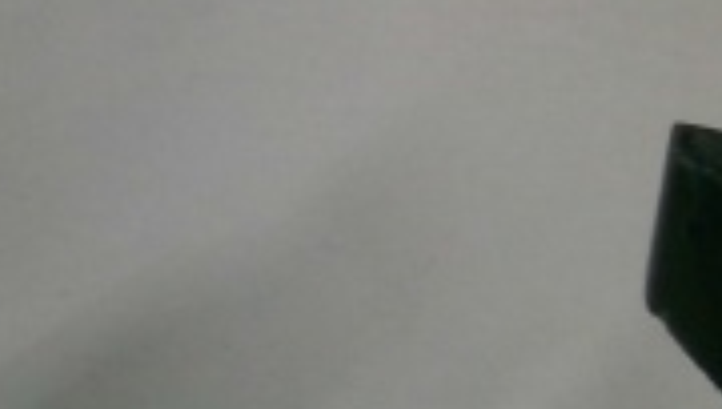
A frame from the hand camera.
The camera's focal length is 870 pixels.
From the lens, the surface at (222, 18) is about 16.8 centimeters away.
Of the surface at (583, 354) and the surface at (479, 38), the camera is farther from the surface at (479, 38).
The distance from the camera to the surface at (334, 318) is 14.4 centimeters.
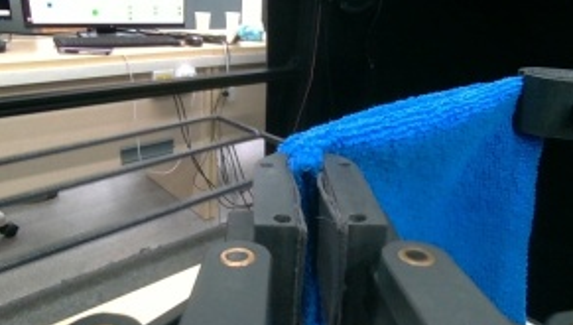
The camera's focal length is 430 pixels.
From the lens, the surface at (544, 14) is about 111.8 centimeters away.
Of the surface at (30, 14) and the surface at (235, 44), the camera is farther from the surface at (235, 44).
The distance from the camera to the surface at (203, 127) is 166.0 centimeters.
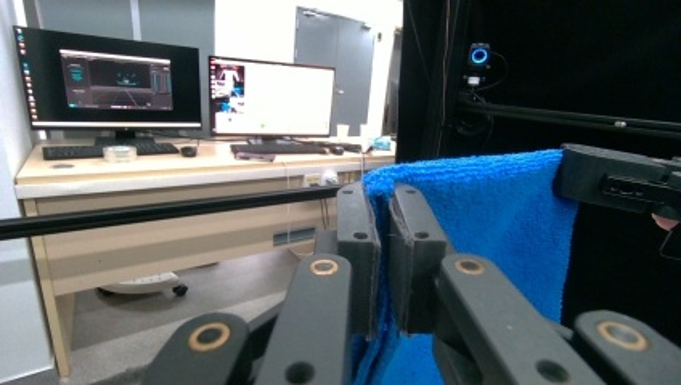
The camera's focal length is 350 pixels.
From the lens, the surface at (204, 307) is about 166.0 centimeters away.
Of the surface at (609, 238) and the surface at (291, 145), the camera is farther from the surface at (291, 145).
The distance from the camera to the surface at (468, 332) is 5.9 centimeters.
